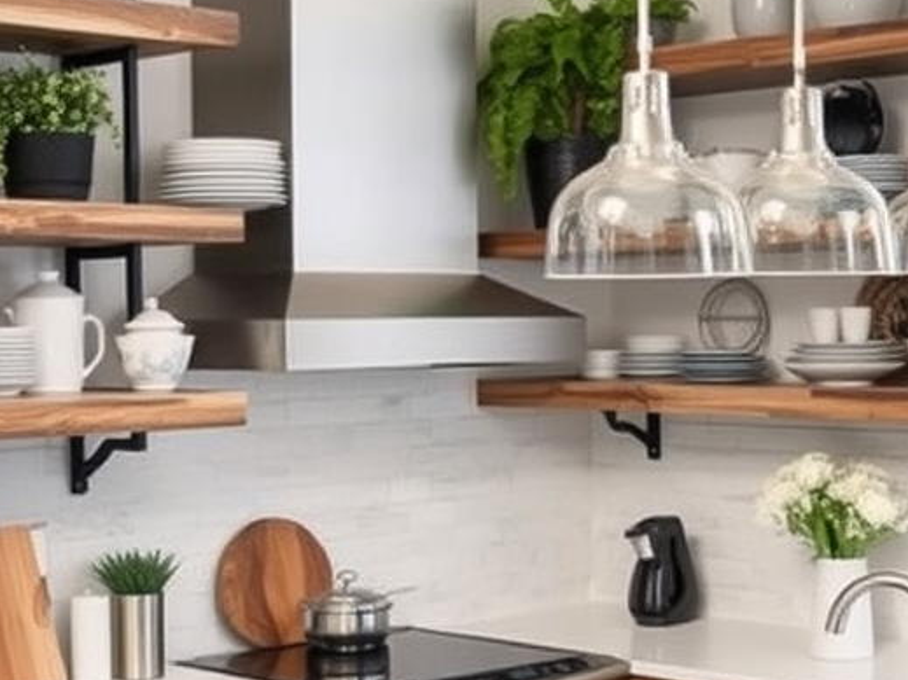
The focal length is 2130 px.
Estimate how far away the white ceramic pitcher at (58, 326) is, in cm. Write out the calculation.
Endpoints: (53, 272), (53, 396)
Real size ≈ 23.7 cm
Size in the image = 396 - 272 = 124 px
Distance from the camera = focal length · real size / size in the image = 2130 · 23.7 / 124 = 407.1 cm
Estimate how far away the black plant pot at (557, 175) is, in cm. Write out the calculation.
Endpoints: (607, 141), (535, 229)
Real size ≈ 26.7 cm
Size in the image = √((607 - 535)² + (229 - 141)²) = 114 px
Distance from the camera = focal length · real size / size in the image = 2130 · 26.7 / 114 = 498.9 cm
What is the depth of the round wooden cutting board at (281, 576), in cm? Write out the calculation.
Endpoints: (273, 517), (273, 650)
Real size ≈ 30.0 cm
Size in the image = 650 - 517 = 133 px
Distance from the camera = focal length · real size / size in the image = 2130 · 30.0 / 133 = 480.5 cm
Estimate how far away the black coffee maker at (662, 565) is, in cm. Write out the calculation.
Endpoints: (659, 516), (665, 627)
Real size ≈ 27.5 cm
Size in the image = √((665 - 659)² + (627 - 516)²) = 111 px
Distance from the camera = focal length · real size / size in the image = 2130 · 27.5 / 111 = 527.7 cm
